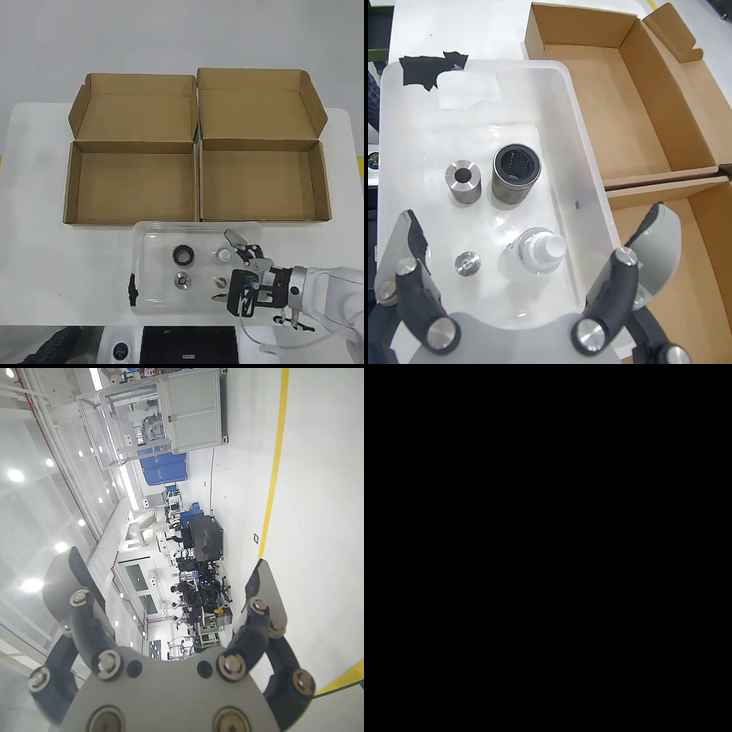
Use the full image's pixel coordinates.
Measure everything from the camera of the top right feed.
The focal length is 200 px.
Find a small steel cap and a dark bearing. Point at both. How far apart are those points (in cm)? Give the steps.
Small steel cap: pixel (467, 263), depth ≈ 20.1 cm
Dark bearing: pixel (515, 168), depth ≈ 24.4 cm
Offset across the image ≈ 11.3 cm
Depth offset = 24.4 − 20.1 = 4.3 cm
Straight-line distance = √(offset across the image² + depth offset²) = √(11.3² + 4.3²) = 12.1 cm
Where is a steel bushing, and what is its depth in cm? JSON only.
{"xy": [463, 182], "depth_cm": 23.0}
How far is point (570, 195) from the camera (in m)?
0.244
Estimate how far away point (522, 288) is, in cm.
24.4
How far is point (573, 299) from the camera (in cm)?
24.9
